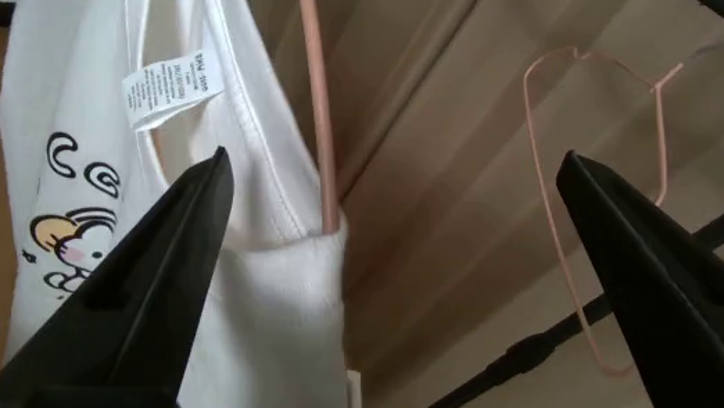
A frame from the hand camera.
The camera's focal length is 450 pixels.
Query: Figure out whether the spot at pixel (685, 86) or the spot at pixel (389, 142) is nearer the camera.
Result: The spot at pixel (685, 86)
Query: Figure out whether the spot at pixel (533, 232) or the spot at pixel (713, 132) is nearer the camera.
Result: The spot at pixel (713, 132)
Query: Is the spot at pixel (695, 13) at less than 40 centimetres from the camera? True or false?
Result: False
